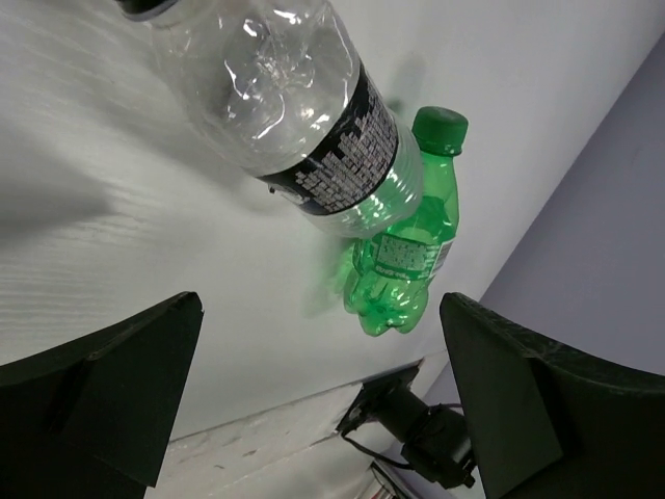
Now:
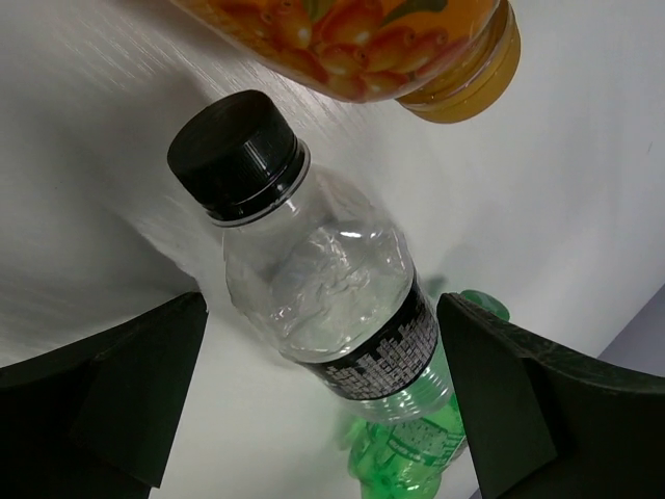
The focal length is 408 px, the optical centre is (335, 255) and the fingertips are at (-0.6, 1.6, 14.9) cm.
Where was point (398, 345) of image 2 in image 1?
[359, 141]
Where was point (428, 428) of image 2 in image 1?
[408, 246]
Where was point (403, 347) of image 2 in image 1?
[364, 143]
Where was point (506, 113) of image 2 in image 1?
out of view
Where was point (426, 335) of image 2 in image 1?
[385, 132]
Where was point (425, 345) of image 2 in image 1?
[386, 143]
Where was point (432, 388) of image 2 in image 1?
[399, 191]
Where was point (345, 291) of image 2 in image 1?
[292, 82]
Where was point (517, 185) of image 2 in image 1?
out of view
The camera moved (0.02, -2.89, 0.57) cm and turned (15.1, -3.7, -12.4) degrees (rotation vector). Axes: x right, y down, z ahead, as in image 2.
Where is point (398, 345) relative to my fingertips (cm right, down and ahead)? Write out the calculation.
In image 1: (359, 141)
Lens distortion: small
Without the rotation = (359, 141) rotated by (-15.1, 3.7, 12.4) degrees = (396, 260)
Disparity in y = 260 - 345 = -85 px
Pixels from centre = 260 - 255 = 5 px
Depth = (focal length * move down - pixels from centre * move ahead) / disparity = (408 * (-2.89) - 5 * 0.57) / (-85) = (-1179.12 - 2.85) / (-85) = -1181.97 / (-85) = 13.9 cm
Right of the camera = (x - centre x) * depth / focal length = (398 - 335) * 13.9 / 408 = 2.1 cm
Down from the camera = (y - centre y) * depth / focal length = (345 - 255) * 13.9 / 408 = 3.1 cm
Offset = (right, down, depth) - fingertips = (2.1, 3.1, 13.9) - (-0.6, 1.6, 14.9) = (2.7, 1.5, -1.0) cm
If I closed now, would that point be between the fingertips? maybe
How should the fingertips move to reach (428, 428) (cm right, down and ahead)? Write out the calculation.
In image 1: (408, 246)
Lens distortion: small
Without the rotation = (408, 246) rotated by (-15.1, 3.7, 12.4) degrees = (427, 375)
Disparity in y = 375 - 428 = -53 px
Pixels from centre = 375 - 255 = 120 px
Depth = (focal length * move down - pixels from centre * move ahead) / disparity = (408 * (-2.89) - 120 * 0.57) / (-53) = (-1179.12 - 68.4) / (-53) = -1247.52 / (-53) = 23.5 cm
Right of the camera = (x - centre x) * depth / focal length = (428 - 335) * 23.5 / 408 = 5.4 cm
Down from the camera = (y - centre y) * depth / focal length = (428 - 255) * 23.5 / 408 = 10.0 cm
Offset = (right, down, depth) - fingertips = (5.4, 10.0, 23.5) - (-0.6, 1.6, 14.9) = (6.0, 8.4, 8.6) cm
If I closed now, would that point be between the fingertips? no
